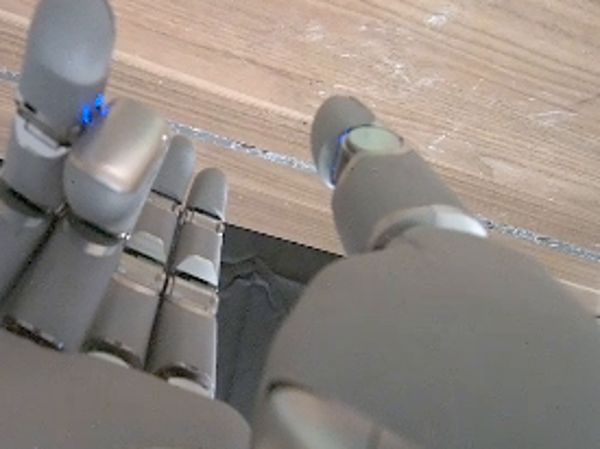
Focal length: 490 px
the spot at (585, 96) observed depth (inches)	11.6
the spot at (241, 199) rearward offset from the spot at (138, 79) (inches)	9.2
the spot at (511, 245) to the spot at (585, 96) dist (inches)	11.4
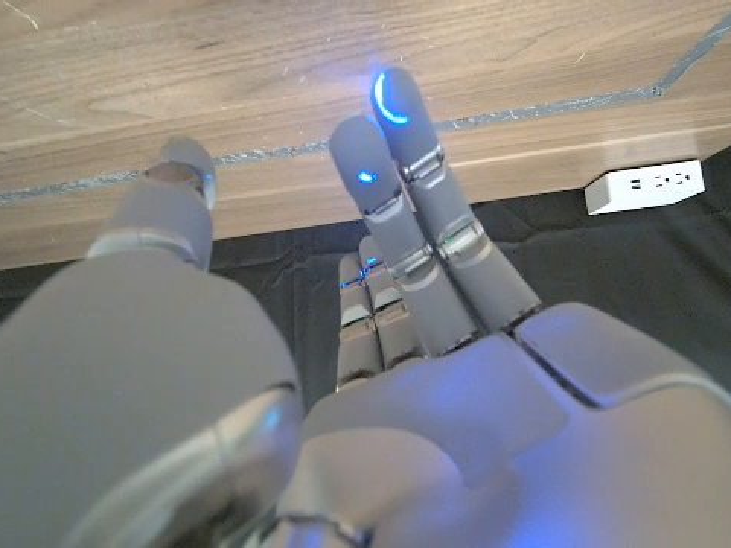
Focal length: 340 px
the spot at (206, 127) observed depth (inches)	11.9
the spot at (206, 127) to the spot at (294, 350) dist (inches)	14.4
